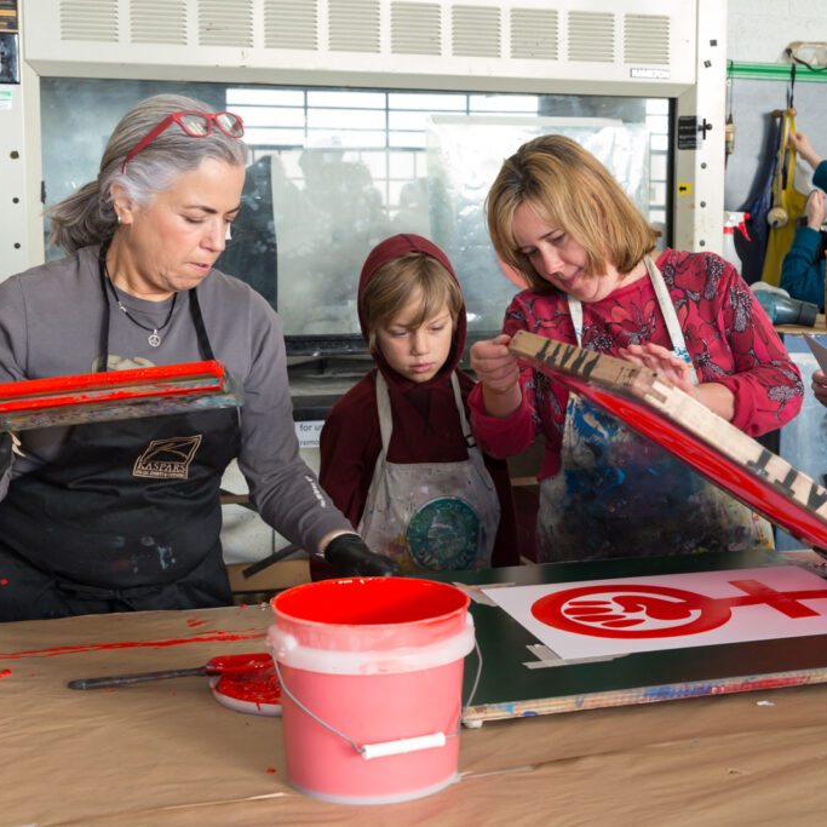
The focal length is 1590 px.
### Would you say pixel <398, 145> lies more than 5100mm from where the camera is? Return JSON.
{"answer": false}

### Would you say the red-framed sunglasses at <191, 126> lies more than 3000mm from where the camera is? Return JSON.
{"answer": false}

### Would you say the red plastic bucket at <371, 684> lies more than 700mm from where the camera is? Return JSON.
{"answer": true}

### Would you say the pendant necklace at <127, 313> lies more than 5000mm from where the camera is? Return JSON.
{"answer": false}

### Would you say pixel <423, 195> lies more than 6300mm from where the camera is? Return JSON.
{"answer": false}

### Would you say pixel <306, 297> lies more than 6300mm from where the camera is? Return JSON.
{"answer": false}

